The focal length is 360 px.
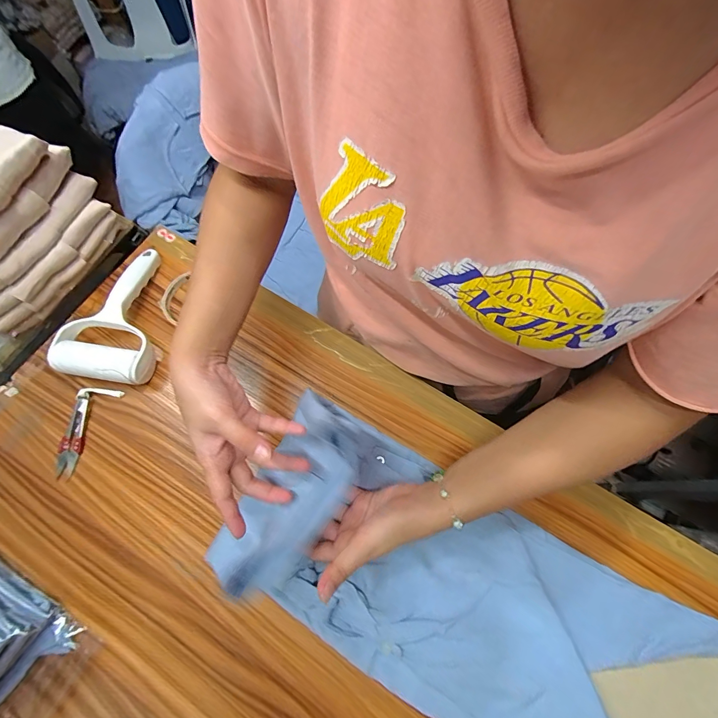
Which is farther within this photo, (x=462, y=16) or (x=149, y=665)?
(x=149, y=665)

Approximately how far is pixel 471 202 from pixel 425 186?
0.029 meters

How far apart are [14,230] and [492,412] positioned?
0.647 meters

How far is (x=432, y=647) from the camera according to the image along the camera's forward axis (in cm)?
34.3

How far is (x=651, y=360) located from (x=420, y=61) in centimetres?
23.2

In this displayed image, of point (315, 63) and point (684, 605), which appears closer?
point (315, 63)

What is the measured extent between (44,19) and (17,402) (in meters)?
1.819

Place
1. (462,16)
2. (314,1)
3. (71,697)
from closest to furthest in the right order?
(462,16) < (314,1) < (71,697)

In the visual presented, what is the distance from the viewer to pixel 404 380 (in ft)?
1.520

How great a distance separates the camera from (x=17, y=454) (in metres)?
0.435

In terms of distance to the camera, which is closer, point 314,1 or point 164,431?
point 314,1

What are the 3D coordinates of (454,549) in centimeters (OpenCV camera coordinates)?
(10.0, 19.9, 37.5)

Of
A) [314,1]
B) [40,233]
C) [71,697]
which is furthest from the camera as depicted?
[40,233]

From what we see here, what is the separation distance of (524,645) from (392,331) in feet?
1.076

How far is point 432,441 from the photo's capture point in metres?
0.429

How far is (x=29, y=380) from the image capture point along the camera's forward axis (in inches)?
18.08

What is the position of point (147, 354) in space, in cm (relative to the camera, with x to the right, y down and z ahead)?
(-26.2, -0.6, 44.5)

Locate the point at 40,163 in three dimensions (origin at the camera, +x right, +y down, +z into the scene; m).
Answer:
(-0.360, -0.221, 0.407)

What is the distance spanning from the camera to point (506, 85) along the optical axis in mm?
152

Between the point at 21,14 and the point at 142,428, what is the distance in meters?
1.831

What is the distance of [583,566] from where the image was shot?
0.372m

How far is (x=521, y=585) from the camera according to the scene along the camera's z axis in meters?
0.362

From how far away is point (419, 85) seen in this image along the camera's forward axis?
16.5 centimetres
